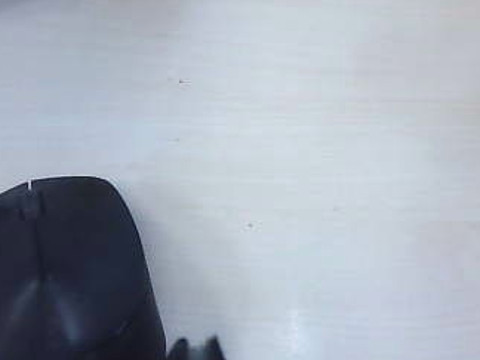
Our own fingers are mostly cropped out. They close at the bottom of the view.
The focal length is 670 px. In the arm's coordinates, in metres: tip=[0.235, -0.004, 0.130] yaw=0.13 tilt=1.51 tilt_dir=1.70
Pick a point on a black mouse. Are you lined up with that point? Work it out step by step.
Black mouse: at (51, 301)
Spot straight below the gripper: below the picture
Gap right in the picture ≈ -0.056 m
Gap up in the picture ≈ 0.068 m
Picture right, in the arm's axes = (cos(yaw), sin(yaw)) = (cos(0.13), sin(0.13)) = (0.992, 0.130)
Picture up, in the arm's axes = (-sin(yaw), cos(yaw)) = (-0.130, 0.992)
Move = gap right × picture right + gap up × picture up = -0.056 × (0.992, 0.130) + 0.068 × (-0.130, 0.992) = (-0.064, 0.060) m
New position = tip + move = (0.235, -0.004) + (-0.064, 0.060) = (0.171, 0.056) m
Distance to move = √((-0.064)² + 0.060²) = 0.088 m
Lined up (within 0.02 m)? 0.088 ≥ 0.02, so no
